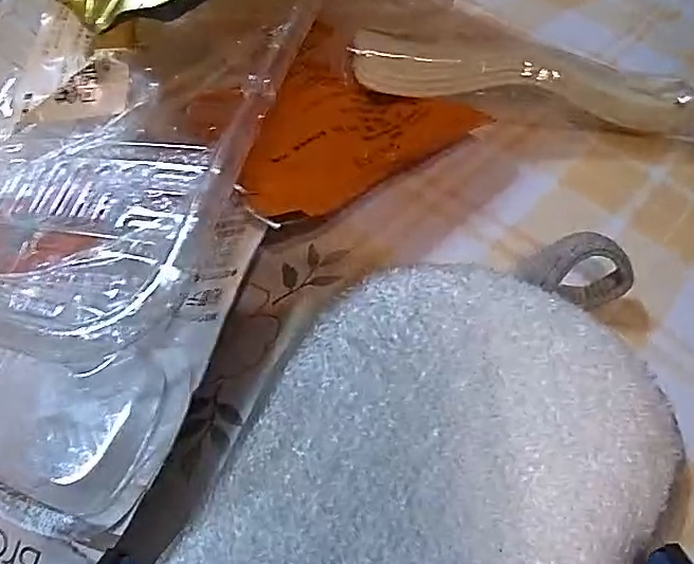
Q1. In this picture, how far from the camera is pixel column 321, row 101, in cm? Round it. Number only.
A1. 18

Q2. Pixel column 1, row 375 vs pixel column 553, row 249, which is nearer the lens?
A2. pixel column 1, row 375

Q3. Now find how far pixel column 435, row 552 is from pixel column 275, row 110. Answer in cm. Round it. Number only.
A3. 12

Q4. Tell me the distance from the viewpoint to pixel column 76, row 18. Answer in cm. Round it. Number only.
A4. 17

Q5. Which one is closer to the lens, pixel column 199, row 144 or pixel column 435, row 552, in this image?
A5. pixel column 435, row 552

Q6. Find the depth of pixel column 275, row 110. Answer in cm. Round it. Number only.
A6. 17

